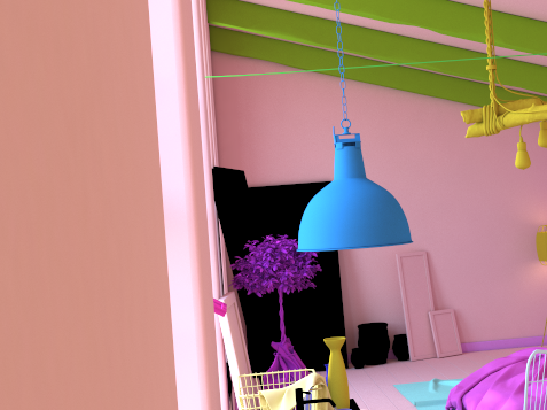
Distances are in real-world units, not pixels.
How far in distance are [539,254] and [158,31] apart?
33.8 feet

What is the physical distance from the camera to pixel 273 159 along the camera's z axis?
1223 centimetres

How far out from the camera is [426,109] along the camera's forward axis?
485 inches

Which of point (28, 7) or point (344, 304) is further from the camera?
point (344, 304)

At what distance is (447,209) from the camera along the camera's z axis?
40.4 ft

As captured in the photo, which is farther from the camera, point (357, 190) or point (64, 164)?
point (357, 190)

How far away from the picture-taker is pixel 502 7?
8474mm

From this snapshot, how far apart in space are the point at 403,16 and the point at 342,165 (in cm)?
438

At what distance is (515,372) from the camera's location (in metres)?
8.56

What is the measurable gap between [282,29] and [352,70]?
77.6 inches

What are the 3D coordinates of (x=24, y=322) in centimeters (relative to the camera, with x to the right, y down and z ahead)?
(-9, 4, 36)

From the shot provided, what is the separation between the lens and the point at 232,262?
21.4ft

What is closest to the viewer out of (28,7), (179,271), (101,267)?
(28,7)

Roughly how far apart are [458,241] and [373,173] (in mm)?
1335

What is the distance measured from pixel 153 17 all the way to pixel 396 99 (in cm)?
1007

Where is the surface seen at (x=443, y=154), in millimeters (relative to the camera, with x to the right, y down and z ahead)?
(2076, -619, 12319)

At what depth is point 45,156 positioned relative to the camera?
16.9 inches

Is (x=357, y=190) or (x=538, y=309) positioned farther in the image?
(x=538, y=309)

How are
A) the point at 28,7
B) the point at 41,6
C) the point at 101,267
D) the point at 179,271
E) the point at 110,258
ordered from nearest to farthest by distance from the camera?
the point at 28,7, the point at 41,6, the point at 101,267, the point at 110,258, the point at 179,271

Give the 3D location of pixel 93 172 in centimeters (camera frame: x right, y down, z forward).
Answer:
(-10, -2, 58)

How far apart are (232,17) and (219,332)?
5.91 meters

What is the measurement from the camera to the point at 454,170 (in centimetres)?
1232

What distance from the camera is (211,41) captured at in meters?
12.1
